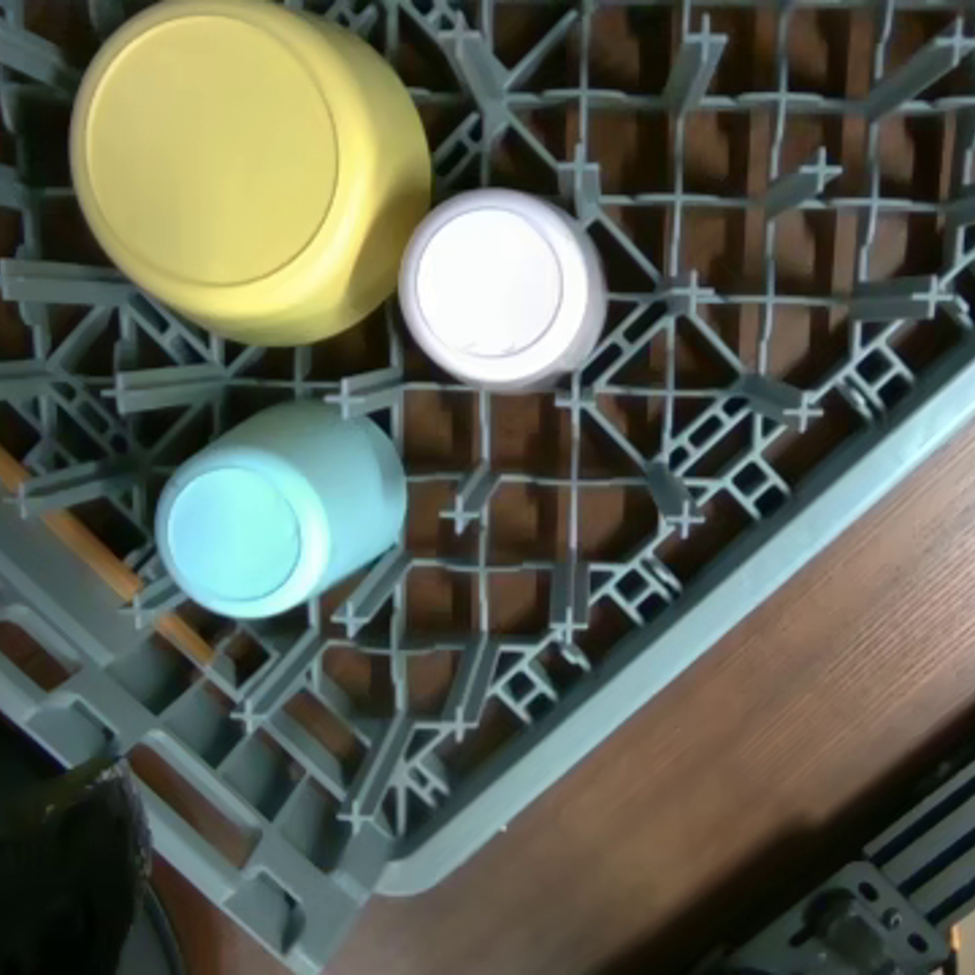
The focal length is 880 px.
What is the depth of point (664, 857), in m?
0.42
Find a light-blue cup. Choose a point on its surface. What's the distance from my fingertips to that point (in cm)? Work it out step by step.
Where the fingertips would meet: pixel (556, 808), depth ≈ 9.5 cm
Light-blue cup: pixel (280, 510), depth ≈ 27.8 cm
Ahead = object depth - fingertip depth = 27.8 - 9.5 = 18.3 cm
Right of the fingertips ≈ -8.8 cm
Down from the fingertips ≈ -2.7 cm
Total distance = √(ahead² + right² + down²) = √(18.3² + (-8.8)² + (-2.7)²) = 20.5 cm
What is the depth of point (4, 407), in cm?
37.3
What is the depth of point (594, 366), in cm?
36.1
